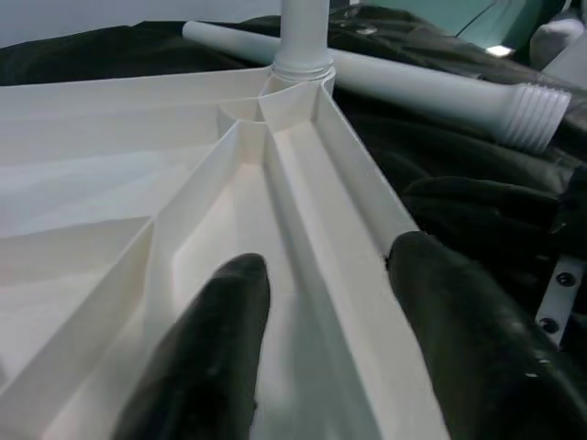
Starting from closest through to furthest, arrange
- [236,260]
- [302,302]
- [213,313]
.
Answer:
1. [213,313]
2. [236,260]
3. [302,302]

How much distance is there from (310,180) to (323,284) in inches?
2.92

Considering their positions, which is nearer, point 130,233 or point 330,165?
point 130,233

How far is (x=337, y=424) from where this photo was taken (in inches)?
4.23

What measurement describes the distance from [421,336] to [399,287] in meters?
0.02

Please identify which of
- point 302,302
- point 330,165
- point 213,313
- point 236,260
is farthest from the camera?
point 330,165

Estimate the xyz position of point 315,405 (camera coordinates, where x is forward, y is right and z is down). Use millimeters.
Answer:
(113, 6, 56)

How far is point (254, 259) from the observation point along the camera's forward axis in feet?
0.32

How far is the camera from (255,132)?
0.702 ft

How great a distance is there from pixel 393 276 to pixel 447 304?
0.03m

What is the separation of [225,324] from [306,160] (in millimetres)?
153

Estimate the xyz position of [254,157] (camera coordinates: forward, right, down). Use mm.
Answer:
(223, -25, -38)

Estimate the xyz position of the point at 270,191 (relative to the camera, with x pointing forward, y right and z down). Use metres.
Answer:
(0.208, -0.015, -0.016)

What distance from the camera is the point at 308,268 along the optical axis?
5.90 inches

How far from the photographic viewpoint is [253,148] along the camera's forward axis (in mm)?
220

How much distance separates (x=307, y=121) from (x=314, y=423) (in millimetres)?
167

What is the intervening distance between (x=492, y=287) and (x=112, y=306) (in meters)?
0.12

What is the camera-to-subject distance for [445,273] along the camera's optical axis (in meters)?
0.07

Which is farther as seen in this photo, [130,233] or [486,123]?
[486,123]

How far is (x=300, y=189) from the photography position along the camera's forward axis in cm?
19.1

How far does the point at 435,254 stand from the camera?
3.25 inches

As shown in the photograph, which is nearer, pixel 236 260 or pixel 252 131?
pixel 236 260

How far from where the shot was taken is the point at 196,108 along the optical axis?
215 millimetres
